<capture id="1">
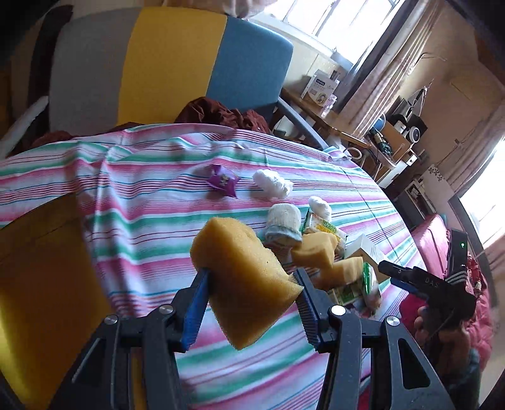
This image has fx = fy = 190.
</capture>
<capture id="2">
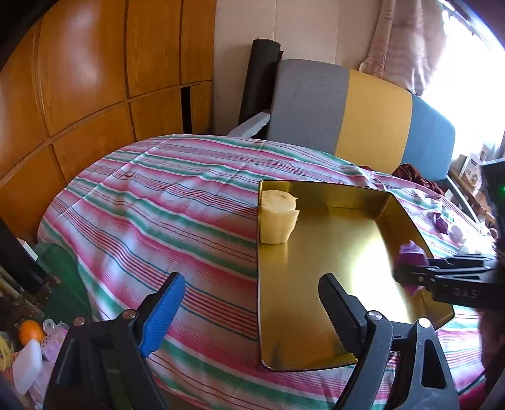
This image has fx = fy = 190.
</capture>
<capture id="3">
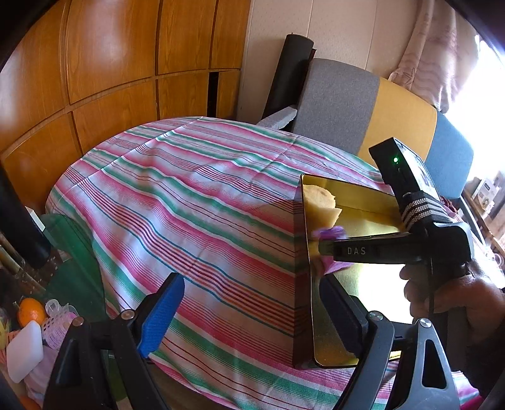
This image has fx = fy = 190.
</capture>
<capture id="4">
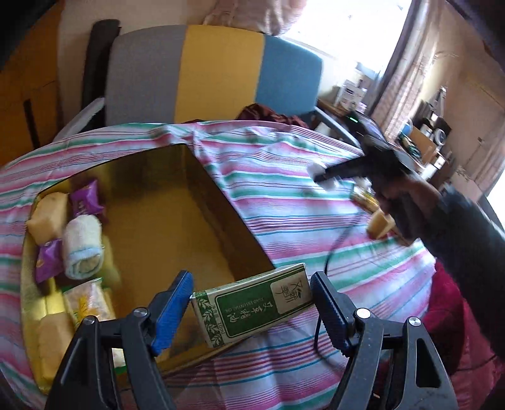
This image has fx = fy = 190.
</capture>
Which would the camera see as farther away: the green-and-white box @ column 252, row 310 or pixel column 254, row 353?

Pixel column 254, row 353.

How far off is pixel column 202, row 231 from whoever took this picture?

Approximately 0.244 m.

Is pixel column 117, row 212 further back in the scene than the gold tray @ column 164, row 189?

No.

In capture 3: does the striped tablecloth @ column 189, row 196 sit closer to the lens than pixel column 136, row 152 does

Yes.

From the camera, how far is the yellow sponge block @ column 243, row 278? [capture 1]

Approximately 0.098 m.

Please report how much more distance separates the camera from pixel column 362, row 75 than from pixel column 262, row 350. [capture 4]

Approximately 0.873 m.

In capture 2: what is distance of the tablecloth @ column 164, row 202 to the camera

Approximately 0.339 m.

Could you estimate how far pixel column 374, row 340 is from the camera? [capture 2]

Approximately 0.053 m.

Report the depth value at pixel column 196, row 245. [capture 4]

Approximately 0.229 m.

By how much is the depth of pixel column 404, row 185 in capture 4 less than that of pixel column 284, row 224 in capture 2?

0.087 m.

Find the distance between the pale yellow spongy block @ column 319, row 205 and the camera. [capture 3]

Approximately 0.245 m.

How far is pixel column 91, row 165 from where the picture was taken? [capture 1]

Approximately 0.228 m.

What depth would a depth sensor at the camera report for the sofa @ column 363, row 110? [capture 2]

Approximately 0.727 m.

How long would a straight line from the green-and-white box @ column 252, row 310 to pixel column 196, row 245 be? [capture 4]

Approximately 0.150 m.

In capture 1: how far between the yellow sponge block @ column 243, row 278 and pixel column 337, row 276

Approximately 0.207 m.

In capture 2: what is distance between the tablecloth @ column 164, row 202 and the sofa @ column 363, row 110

Approximately 0.959 m.

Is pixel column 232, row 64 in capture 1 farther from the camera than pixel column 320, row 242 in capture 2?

Yes.

